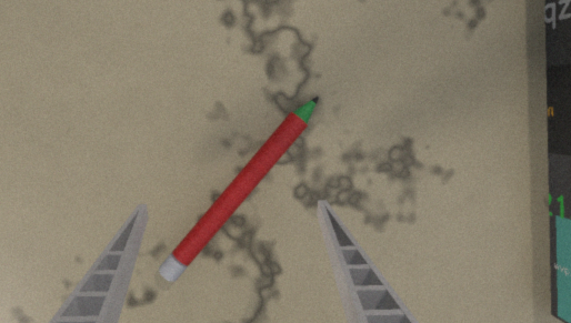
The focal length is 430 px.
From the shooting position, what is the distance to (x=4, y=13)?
15.8cm

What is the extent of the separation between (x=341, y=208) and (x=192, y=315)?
80 millimetres

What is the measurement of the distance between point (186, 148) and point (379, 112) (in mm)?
83

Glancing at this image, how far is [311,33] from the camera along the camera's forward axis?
0.591 ft

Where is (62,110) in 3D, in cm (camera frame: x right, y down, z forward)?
(-9.0, -2.1, 16.6)

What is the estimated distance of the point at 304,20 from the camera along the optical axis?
17.9 cm

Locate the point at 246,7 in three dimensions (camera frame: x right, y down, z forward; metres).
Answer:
(-0.016, -0.062, 0.174)

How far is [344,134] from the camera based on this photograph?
18.8cm

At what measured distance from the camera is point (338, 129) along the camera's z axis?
18.7 centimetres

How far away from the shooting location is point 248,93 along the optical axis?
0.586 feet

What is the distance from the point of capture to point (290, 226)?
0.619ft

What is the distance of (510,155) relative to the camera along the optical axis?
0.664 feet
